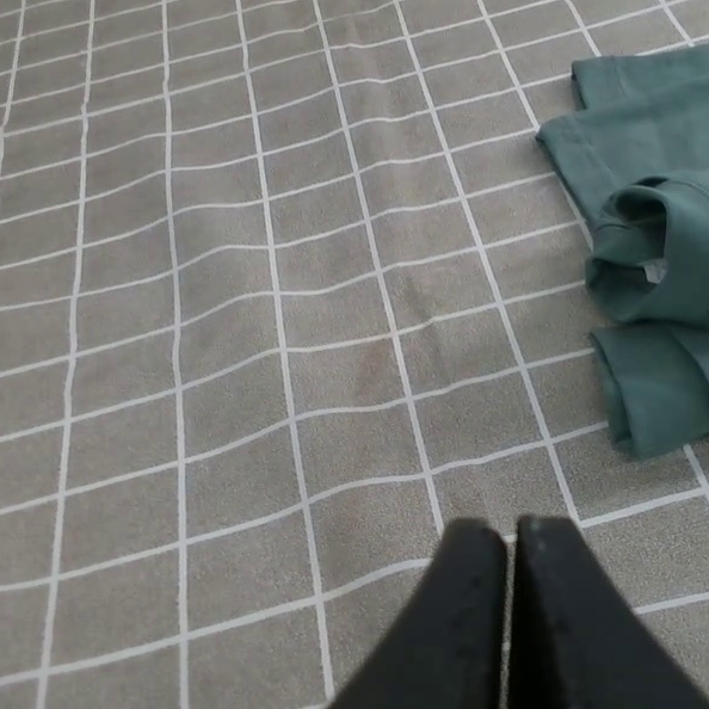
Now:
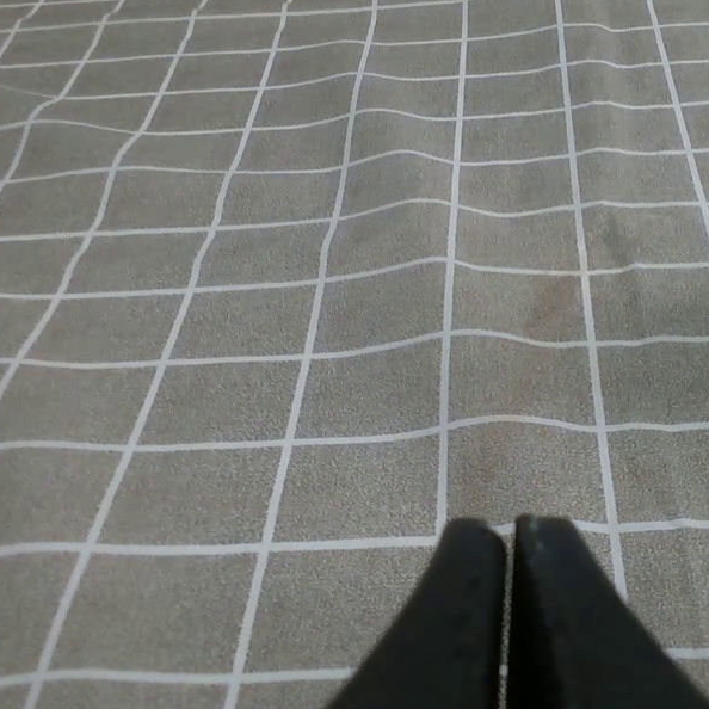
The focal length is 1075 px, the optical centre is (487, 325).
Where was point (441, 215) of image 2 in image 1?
[267, 307]
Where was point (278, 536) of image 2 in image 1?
[192, 625]
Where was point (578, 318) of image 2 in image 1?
[395, 377]
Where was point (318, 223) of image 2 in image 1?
[164, 333]
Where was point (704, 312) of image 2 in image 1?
[493, 350]
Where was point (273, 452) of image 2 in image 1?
[172, 554]
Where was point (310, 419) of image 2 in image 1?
[196, 518]
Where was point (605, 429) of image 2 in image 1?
[430, 473]
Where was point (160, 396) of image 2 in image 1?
[67, 526]
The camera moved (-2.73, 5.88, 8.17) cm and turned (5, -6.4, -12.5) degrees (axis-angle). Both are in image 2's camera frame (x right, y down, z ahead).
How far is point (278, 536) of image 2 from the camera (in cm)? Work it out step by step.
In image 1: (192, 625)
Lens distortion: small
Without the rotation = (192, 625) rotated by (-5, 6.4, 12.5) degrees = (244, 660)
Disparity in y = 660 - 536 = 124 px
Pixels from centre = 660 - 325 = 335 px
Depth = (focal length * move down - pixels from centre * move ahead) / disparity = (1075 * 5.88 - 335 * 8.17) / 124 = (6321 - 2736.95) / 124 = 3584.05 / 124 = 28.9 cm
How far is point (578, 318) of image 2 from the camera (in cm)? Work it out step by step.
In image 1: (395, 377)
Lens distortion: small
Without the rotation = (395, 377) rotated by (-5, 6.4, 12.5) degrees = (495, 462)
Disparity in y = 462 - 318 = 144 px
Pixels from centre = 462 - 325 = 137 px
Depth = (focal length * move down - pixels from centre * move ahead) / disparity = (1075 * 5.88 - 137 * 8.17) / 144 = (6321 - 1119.29) / 144 = 5201.71 / 144 = 36.1 cm
